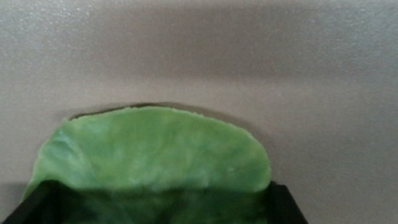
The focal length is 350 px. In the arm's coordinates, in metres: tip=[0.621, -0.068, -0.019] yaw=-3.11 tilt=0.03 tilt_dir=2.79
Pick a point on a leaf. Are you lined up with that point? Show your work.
Leaf: at (152, 160)
Going straight down, the gripper lands at: (164, 202)
Gap right in the picture ≈ -0.003 m
Gap up in the picture ≈ 0.028 m
Picture right, in the arm's axes = (cos(yaw), sin(yaw)) = (cos(-3.11), sin(-3.11)) = (-1.000, -0.032)
Picture up, in the arm's axes = (-sin(yaw), cos(yaw)) = (0.032, -1.000)
Move = gap right * picture right + gap up * picture up = -0.003 * (-1.000, -0.032) + 0.028 * (0.032, -1.000) = (0.004, -0.028) m
New position = tip + move = (0.621, -0.068) + (0.004, -0.028) = (0.625, -0.096) m
Length of the move = sqrt(0.004^2 + (-0.028)^2) = 0.028 m
Lined up (within 0.02 m)? 0.028 >= 0.02, so no
